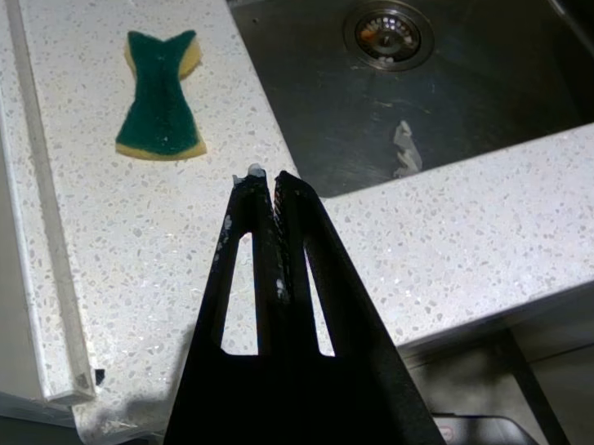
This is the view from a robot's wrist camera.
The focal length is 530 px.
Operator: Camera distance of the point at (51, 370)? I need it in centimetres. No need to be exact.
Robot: 24 cm
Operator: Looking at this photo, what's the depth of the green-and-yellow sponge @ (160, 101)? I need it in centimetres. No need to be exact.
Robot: 32 cm
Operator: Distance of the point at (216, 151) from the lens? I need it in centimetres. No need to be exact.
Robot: 33 cm
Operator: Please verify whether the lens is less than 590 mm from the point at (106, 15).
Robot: yes
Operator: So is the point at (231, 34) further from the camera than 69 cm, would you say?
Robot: no
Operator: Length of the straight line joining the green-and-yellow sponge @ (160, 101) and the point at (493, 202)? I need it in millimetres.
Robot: 217 mm
